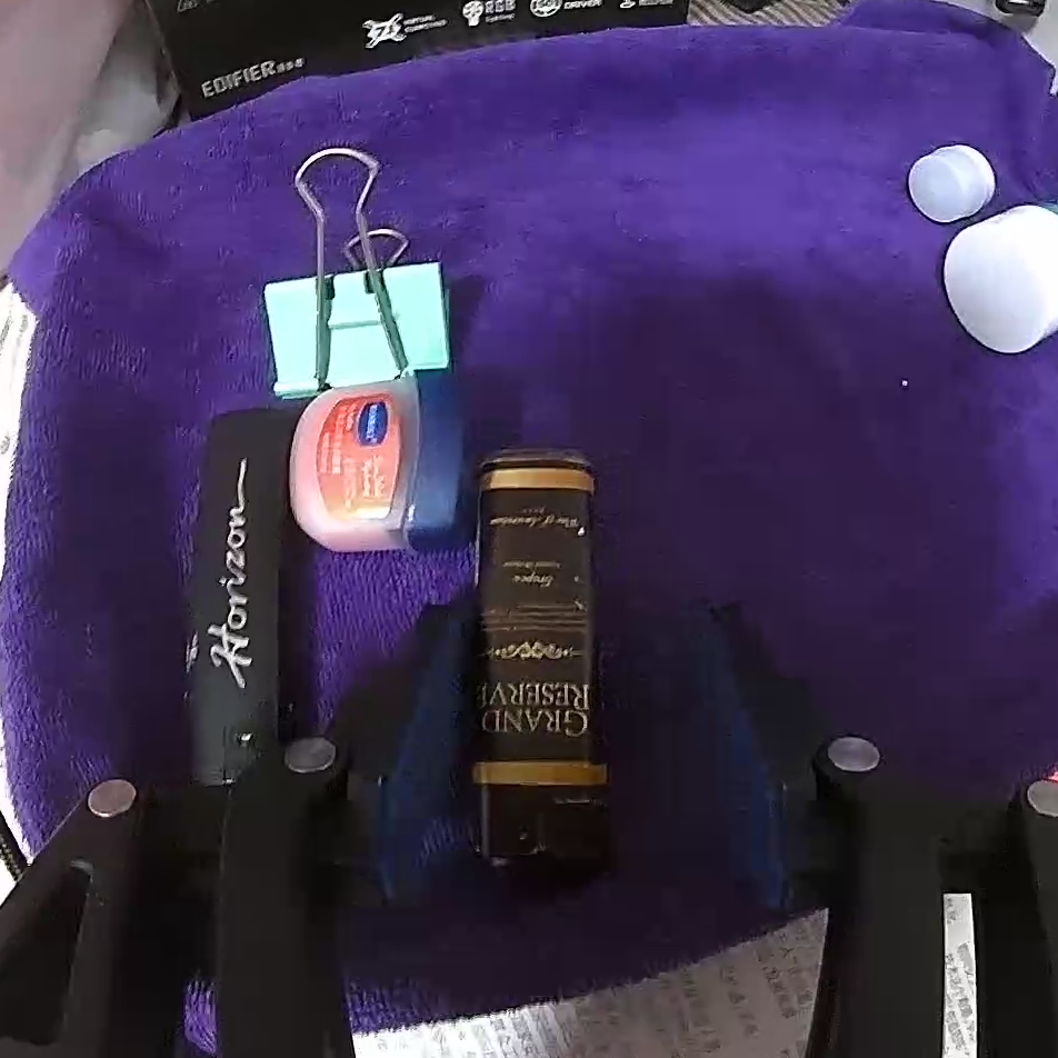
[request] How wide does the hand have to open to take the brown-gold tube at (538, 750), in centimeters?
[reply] 2.0
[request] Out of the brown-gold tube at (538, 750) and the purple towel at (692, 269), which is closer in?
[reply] brown-gold tube
